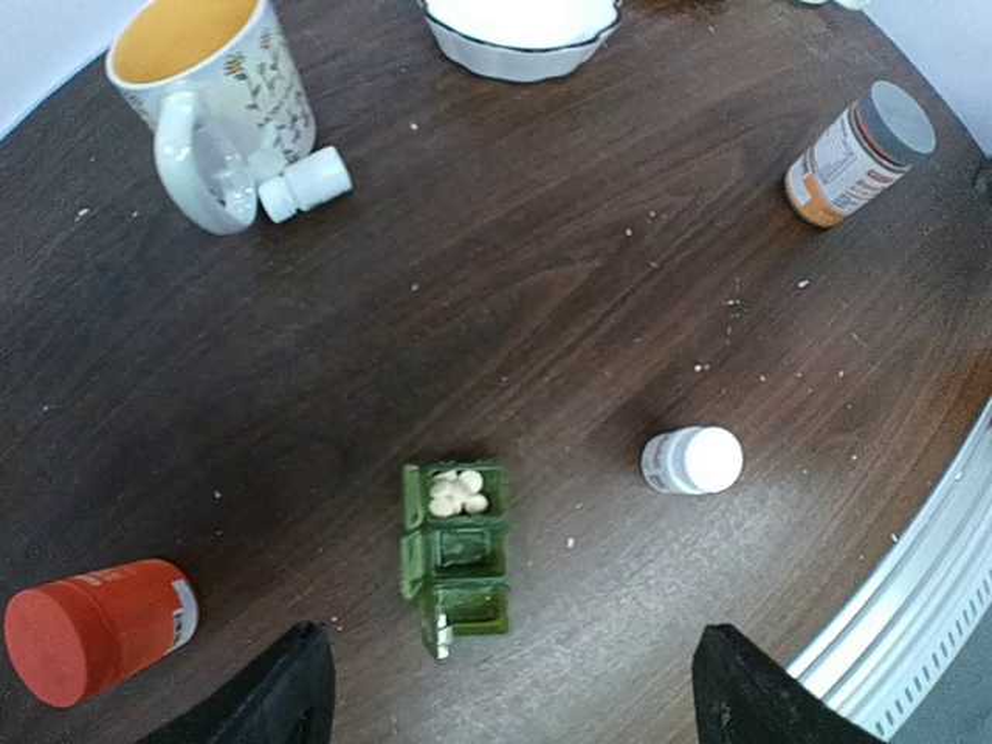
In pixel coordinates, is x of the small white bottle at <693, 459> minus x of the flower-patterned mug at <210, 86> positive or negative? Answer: Positive.
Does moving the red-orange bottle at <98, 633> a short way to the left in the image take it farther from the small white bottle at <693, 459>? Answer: Yes.
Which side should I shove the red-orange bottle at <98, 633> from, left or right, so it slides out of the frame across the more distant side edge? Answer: Left.
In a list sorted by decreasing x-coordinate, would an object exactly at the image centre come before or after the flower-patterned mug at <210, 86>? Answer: Before.
